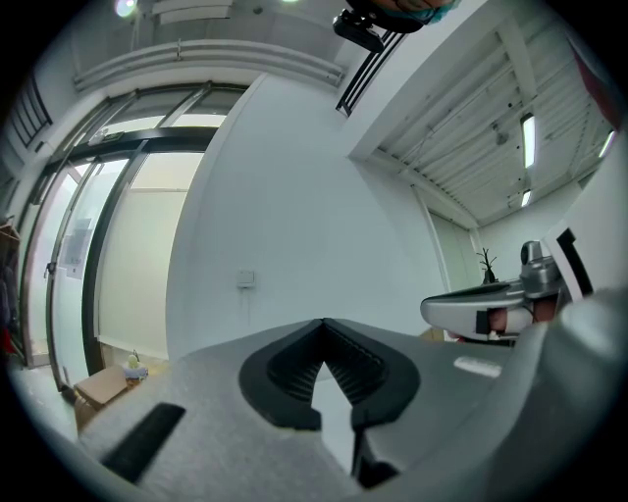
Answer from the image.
The estimated depth of the surface at (304, 170) from the camera is 100.8 cm.
The estimated depth of the surface at (385, 152) from the camera is 148.7 cm.
The estimated depth of the surface at (289, 200) from the camera is 87.3 cm.
